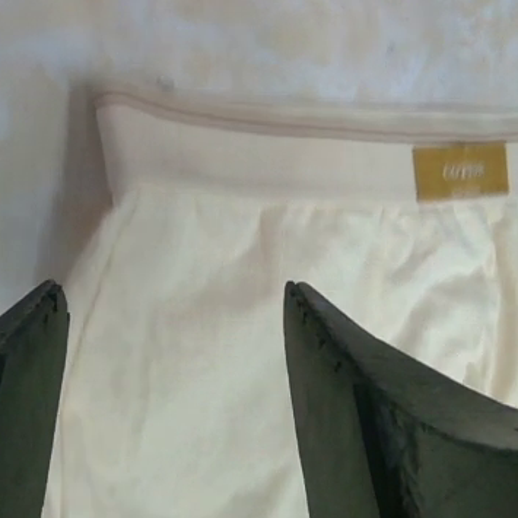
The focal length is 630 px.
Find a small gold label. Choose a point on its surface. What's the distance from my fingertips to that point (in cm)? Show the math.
Where the fingertips would meet: at (175, 298), depth ≈ 14.9 cm
Small gold label: at (458, 171), depth ≈ 27.7 cm
Ahead = object depth - fingertip depth = 27.7 - 14.9 = 12.8 cm
Right of the fingertips ≈ 12.5 cm
Down from the fingertips ≈ -3.9 cm
Straight-line distance = sqrt(ahead^2 + right^2 + down^2) = sqrt(12.8^2 + 12.5^2 + (-3.9)^2) = 18.3 cm
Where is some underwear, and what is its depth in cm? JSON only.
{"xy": [476, 223], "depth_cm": 28.5}
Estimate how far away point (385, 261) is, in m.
0.266
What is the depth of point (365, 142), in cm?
25.7
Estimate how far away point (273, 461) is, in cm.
24.8
